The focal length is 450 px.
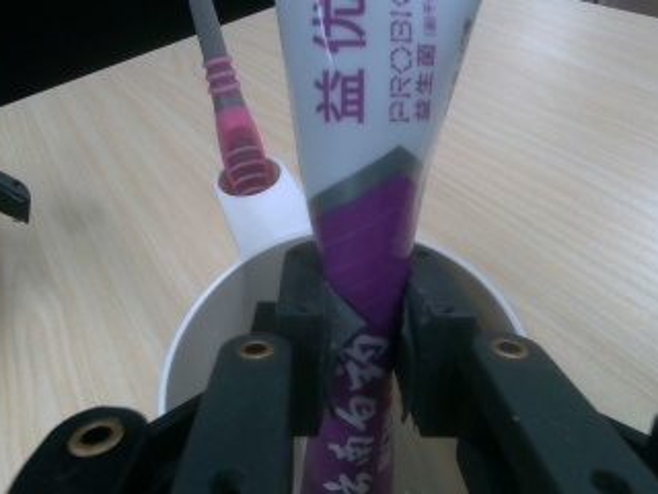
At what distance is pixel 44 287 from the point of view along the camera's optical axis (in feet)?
0.81

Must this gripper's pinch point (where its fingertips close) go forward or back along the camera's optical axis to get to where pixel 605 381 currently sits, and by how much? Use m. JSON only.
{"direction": "forward", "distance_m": 0.071}

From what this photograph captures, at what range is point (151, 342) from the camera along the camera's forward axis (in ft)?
0.71

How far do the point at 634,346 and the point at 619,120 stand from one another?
17.7cm

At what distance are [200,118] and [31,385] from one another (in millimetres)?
226

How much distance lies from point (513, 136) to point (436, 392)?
26.4cm

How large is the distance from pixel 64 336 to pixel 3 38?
396 millimetres

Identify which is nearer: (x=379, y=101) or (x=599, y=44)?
(x=379, y=101)

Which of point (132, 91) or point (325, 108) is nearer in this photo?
point (325, 108)

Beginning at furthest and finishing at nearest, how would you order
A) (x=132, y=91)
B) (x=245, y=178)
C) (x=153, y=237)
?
(x=132, y=91) > (x=153, y=237) > (x=245, y=178)

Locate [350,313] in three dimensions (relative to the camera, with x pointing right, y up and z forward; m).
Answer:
(0.004, -0.011, 0.076)

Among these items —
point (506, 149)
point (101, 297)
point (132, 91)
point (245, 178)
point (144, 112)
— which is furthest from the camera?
point (132, 91)

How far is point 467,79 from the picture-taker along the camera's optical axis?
0.35 meters

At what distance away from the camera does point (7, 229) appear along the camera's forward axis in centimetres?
28.2

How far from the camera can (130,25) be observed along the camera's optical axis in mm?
503

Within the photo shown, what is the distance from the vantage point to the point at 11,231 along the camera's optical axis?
0.28 m

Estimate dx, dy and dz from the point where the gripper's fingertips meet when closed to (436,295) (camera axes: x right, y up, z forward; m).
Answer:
(0.013, 0.000, -0.036)

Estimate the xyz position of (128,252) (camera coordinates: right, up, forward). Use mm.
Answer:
(-119, -3, 260)

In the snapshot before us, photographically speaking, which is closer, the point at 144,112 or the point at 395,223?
the point at 395,223

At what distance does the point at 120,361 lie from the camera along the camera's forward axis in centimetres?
21.1

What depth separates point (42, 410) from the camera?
197mm

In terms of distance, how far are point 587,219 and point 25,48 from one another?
0.55 meters

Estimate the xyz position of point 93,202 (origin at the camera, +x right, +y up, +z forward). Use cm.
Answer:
(-15.8, 3.0, 29.3)

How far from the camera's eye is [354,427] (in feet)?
0.27

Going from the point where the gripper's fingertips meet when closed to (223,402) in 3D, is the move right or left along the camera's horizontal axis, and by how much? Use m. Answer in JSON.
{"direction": "left", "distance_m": 0.018}

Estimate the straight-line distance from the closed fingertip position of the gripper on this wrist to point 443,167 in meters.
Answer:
0.19

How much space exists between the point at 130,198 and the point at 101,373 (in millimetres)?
128
